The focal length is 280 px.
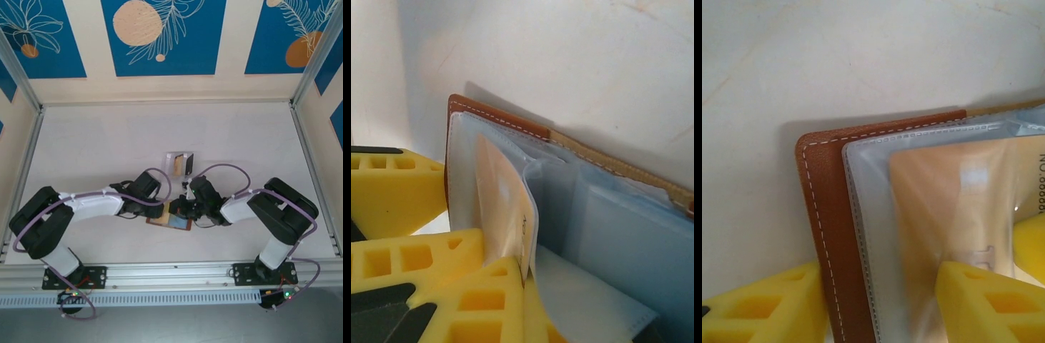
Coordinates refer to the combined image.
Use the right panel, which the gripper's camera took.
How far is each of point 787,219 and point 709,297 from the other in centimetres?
3.4

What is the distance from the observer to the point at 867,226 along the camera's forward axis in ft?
0.281

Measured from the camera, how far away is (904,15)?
0.091 meters

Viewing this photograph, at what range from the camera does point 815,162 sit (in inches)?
3.23

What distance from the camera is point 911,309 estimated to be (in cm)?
9.3

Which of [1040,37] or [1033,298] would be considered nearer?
[1033,298]

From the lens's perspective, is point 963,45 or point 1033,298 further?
point 963,45

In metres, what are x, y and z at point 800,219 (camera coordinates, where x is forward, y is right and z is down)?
(0.091, -0.023, 0.015)

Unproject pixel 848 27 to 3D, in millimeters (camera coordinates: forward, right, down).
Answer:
(87, -8, -45)

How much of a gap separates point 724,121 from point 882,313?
0.254 feet

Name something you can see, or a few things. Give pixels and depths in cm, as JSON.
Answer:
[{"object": "tan credit card", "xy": [965, 193], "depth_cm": 9.0}]

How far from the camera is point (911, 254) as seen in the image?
0.089 m

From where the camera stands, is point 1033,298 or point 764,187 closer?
point 1033,298

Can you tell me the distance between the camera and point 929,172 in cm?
8.6

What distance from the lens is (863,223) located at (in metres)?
0.085

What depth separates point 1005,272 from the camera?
0.317ft

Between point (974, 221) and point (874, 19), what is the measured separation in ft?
0.240
